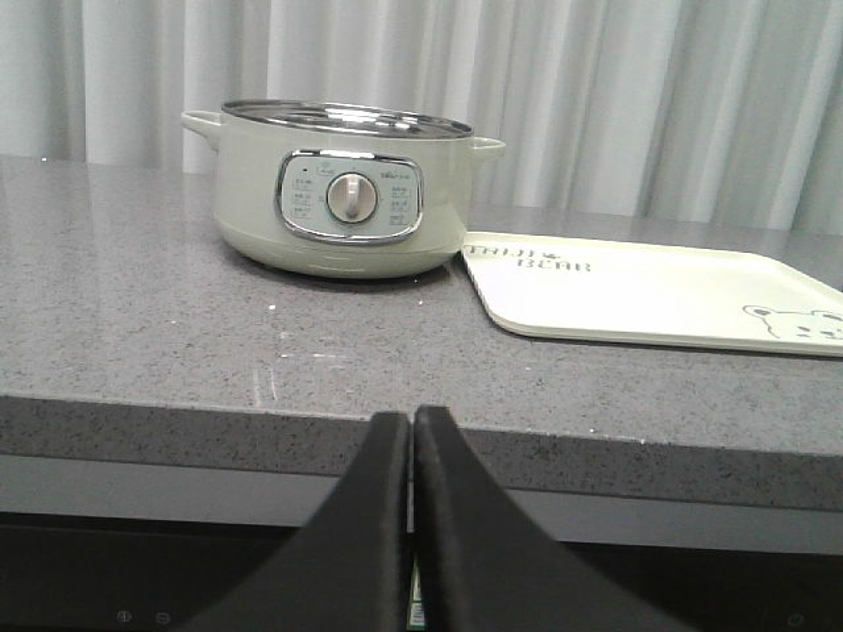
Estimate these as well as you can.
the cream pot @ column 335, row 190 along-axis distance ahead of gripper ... 397 mm
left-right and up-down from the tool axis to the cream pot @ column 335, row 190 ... Left by 48 mm and down by 43 mm
